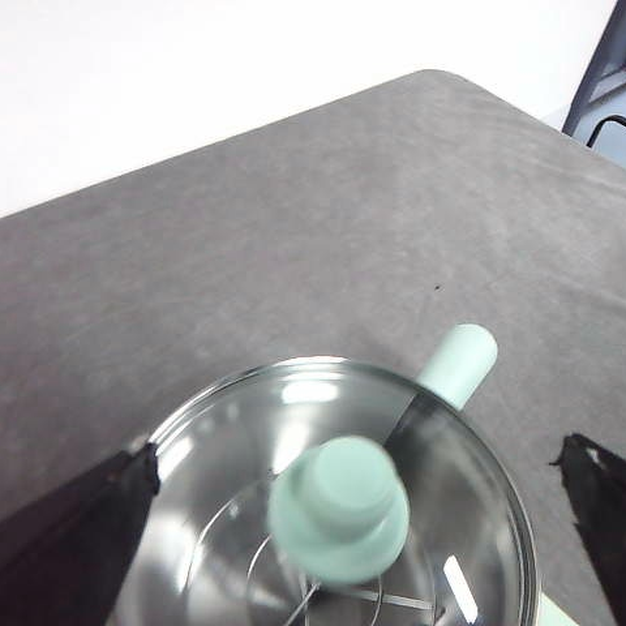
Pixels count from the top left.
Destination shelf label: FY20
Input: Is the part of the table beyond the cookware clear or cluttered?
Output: Clear
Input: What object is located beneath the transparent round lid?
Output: A metal pot
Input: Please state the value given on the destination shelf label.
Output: FY20
Input: Which way and how far, on each of its three axes, should the hand travel to reach the small knob at (341, 506)? [m]
Output: 0.007 left, 0.053 down and 0.050 forward
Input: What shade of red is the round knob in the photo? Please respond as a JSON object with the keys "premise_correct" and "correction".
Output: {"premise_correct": false, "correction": "The knob is pale mint green, not red."}
